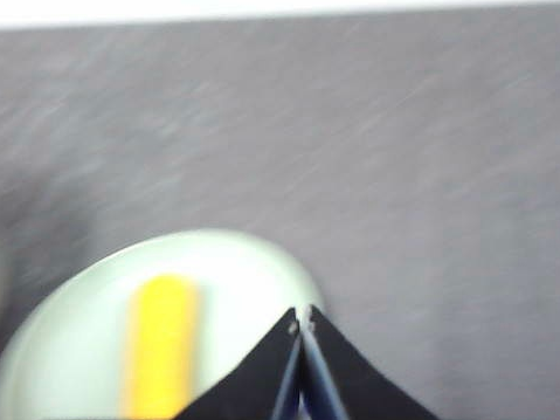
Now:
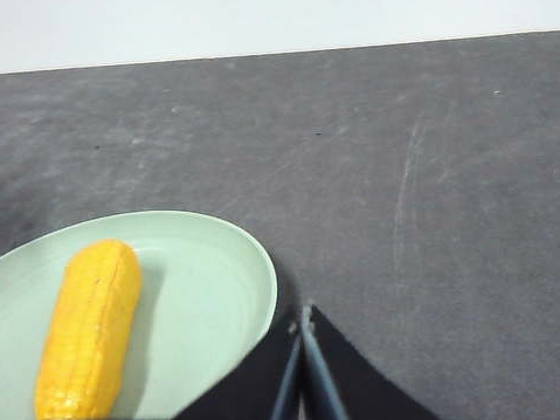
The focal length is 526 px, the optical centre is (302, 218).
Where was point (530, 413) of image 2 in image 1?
out of view
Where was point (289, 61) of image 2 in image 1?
[310, 26]
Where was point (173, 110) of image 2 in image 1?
[199, 89]
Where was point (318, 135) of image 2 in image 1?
[345, 129]
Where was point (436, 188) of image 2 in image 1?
[459, 202]
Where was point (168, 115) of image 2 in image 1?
[195, 95]
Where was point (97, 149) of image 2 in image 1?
[132, 137]
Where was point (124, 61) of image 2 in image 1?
[141, 19]
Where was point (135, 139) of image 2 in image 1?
[166, 127]
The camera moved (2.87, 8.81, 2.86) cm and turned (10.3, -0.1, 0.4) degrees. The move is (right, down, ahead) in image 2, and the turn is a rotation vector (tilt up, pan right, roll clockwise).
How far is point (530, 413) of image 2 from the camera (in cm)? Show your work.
In image 1: out of view, so can't triangulate
Depth ≈ 24.1 cm
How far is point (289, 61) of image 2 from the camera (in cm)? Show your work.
In image 1: (310, 26)
Lens distortion: small
With the camera's turn undone = (310, 26) rotated by (-10.3, 0.1, -0.4) degrees = (310, 128)
Parallax in y = 128 − 61 = 67 px
Pixels from centre = 128 − 218 = -90 px
Depth = (focal length × move down − pixels from centre × move ahead) / parallax = (526 × 8.81 − (-90) × 2.86) / 67 = (4634.06 − (-257.4)) / 67 = 4891.46 / 67 = 73.0 cm
